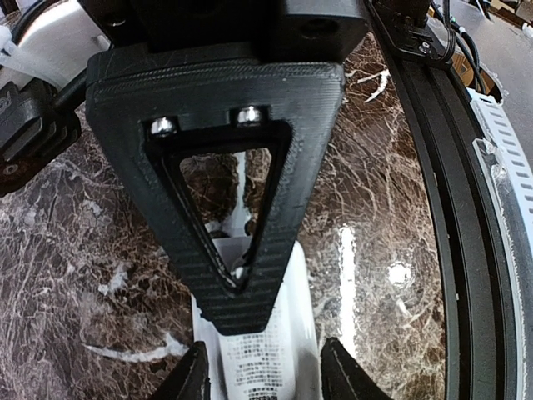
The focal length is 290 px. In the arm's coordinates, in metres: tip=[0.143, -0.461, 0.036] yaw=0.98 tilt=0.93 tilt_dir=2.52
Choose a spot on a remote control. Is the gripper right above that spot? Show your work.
Remote control: pixel (268, 354)
Spot straight below the gripper: (266, 352)
Offset right in the picture ≈ 0.001 m
Offset up in the picture ≈ -0.001 m
Picture right, in the arm's axes = (cos(yaw), sin(yaw)) = (cos(0.98), sin(0.98)) = (0.557, 0.830)
Picture up, in the arm's axes = (-sin(yaw), cos(yaw)) = (-0.830, 0.557)
Move = offset right * picture right + offset up * picture up = 0.001 * (0.557, 0.830) + (-0.001) * (-0.830, 0.557) = (0.001, 0.000) m
Target = tip + move = (0.143, -0.461) + (0.001, 0.000) = (0.144, -0.461) m
Length of the move = sqrt(0.001^2 + 0.000^2) = 0.001 m
Lined up (within 0.02 m)? 0.001 < 0.02, so yes
